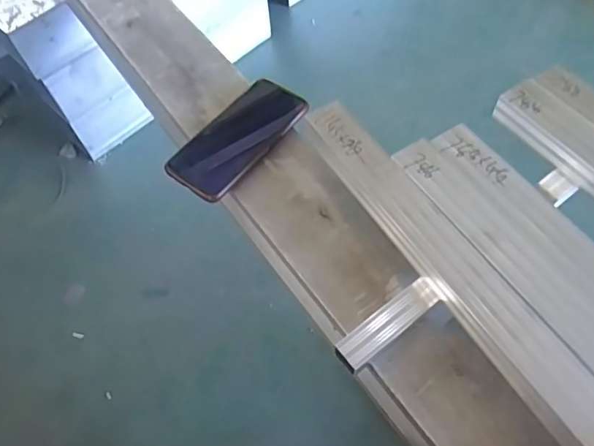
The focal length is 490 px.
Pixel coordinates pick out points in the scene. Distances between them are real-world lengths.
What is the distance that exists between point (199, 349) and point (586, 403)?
0.624 metres

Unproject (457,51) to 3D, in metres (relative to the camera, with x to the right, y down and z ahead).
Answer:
(0.380, -0.406, 1.171)

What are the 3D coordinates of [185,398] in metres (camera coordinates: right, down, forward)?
(-0.179, 0.282, 0.799)

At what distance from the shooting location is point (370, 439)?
0.773 m

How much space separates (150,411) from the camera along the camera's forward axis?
0.785m

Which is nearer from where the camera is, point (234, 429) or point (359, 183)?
point (359, 183)

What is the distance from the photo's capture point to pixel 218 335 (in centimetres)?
84.7

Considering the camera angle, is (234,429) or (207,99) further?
(234,429)

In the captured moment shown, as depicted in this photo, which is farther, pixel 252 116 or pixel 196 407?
pixel 196 407

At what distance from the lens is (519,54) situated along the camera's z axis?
1153mm

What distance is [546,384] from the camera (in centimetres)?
34.5

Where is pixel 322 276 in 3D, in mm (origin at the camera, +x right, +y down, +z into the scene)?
(23, 48, 451)

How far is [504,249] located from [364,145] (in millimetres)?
151

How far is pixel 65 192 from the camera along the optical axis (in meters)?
0.990

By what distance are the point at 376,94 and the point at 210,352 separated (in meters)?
0.638

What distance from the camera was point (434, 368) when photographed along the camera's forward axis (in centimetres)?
40.7

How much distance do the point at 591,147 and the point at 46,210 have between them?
0.924 metres

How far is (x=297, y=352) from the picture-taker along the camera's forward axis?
827 millimetres

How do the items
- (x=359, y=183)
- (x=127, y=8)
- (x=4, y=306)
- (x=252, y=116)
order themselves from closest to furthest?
(x=359, y=183)
(x=252, y=116)
(x=127, y=8)
(x=4, y=306)

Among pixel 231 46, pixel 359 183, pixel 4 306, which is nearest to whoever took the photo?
pixel 359 183

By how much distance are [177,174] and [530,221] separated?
0.334 metres

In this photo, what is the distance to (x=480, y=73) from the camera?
1.117 meters

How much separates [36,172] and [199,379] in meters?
0.551
